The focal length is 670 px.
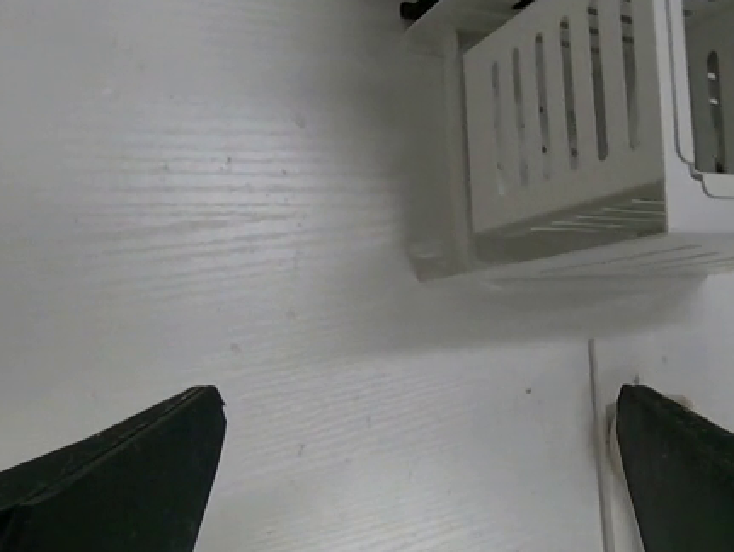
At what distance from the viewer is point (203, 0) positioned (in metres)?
0.254

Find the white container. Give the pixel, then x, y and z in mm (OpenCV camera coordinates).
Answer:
(573, 115), at (69, -54, 222)

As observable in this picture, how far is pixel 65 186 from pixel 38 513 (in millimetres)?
164

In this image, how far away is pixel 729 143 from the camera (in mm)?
239

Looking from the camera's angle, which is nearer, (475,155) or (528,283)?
(475,155)

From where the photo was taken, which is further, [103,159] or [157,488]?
[103,159]

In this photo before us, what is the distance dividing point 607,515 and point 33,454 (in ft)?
0.827

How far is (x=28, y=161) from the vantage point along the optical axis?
0.225 m

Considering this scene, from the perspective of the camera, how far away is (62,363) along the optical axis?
0.222 meters

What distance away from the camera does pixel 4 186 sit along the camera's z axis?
8.72 inches

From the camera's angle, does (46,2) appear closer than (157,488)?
No

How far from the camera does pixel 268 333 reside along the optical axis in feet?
0.824

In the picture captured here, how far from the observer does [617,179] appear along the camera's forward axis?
0.635ft

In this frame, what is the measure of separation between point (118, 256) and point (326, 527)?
0.124 m

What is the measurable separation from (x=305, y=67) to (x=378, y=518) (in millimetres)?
180

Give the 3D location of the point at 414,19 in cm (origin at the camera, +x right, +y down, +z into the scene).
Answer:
(2.1, -10.8, 28.8)

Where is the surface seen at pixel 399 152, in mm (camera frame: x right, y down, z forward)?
(14, -51, 283)

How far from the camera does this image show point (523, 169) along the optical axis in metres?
0.242
